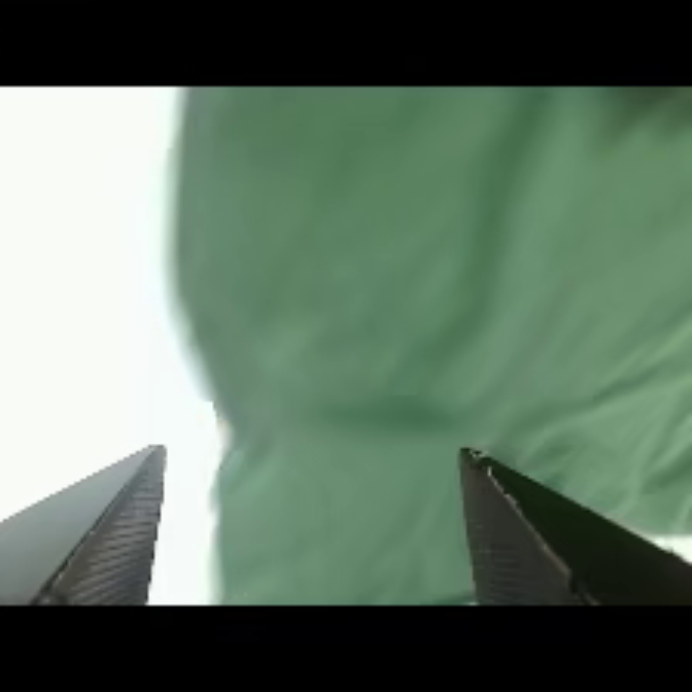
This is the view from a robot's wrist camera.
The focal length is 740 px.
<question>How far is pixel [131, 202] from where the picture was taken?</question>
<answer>21.5 centimetres</answer>
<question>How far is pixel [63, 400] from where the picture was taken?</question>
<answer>23.6 centimetres</answer>
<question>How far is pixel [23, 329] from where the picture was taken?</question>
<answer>21.9 centimetres</answer>
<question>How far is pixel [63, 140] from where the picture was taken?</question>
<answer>19.8 centimetres</answer>
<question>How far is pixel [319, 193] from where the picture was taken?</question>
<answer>24.2 centimetres</answer>
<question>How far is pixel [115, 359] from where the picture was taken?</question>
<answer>23.7 centimetres</answer>
